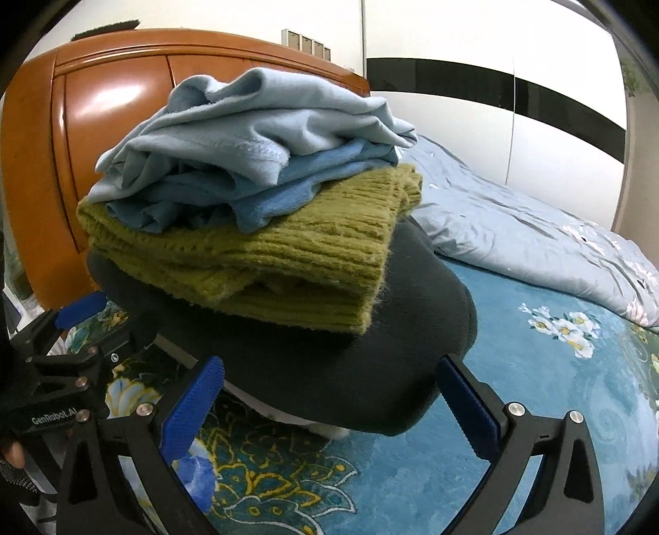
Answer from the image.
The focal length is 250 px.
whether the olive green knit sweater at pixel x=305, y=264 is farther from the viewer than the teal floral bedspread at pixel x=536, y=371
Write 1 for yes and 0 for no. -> 0
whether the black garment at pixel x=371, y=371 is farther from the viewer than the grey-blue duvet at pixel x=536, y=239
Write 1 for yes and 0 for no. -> 0
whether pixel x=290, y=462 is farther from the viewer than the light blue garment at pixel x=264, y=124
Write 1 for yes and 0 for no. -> 1
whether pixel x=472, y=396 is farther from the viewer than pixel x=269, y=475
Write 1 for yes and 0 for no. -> 0
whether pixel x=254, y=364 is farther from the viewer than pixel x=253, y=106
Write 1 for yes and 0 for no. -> 1
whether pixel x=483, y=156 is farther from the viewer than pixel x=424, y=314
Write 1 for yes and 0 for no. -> 1
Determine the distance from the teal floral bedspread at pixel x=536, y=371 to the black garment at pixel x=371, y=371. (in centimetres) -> 31.8 centimetres
